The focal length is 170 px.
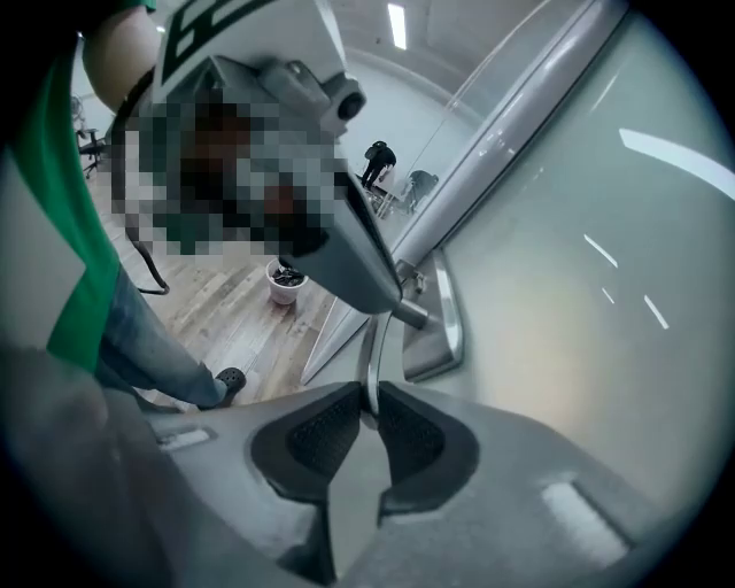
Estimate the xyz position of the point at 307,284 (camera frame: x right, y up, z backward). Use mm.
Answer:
(-489, 76, -1306)

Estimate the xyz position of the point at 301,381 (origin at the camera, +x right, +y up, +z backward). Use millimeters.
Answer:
(-396, -507, -904)

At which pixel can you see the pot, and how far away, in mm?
[284,281], 1013 mm

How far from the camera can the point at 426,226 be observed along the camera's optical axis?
0.238 meters

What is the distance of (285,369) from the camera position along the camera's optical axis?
2.955 ft

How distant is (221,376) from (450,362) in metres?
1.067

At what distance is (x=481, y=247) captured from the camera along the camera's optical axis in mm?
161

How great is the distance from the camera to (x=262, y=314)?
3.271ft

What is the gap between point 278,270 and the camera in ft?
3.354

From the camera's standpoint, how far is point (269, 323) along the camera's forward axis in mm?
995

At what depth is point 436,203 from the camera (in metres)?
0.220

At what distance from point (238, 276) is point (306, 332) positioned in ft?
2.019

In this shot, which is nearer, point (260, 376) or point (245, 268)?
point (260, 376)

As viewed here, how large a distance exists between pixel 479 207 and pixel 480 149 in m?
0.074

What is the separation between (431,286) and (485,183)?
15.1 cm

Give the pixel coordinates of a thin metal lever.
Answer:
[370, 350]

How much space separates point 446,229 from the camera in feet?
0.740

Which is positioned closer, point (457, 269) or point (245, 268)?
point (457, 269)

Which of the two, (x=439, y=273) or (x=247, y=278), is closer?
(x=439, y=273)
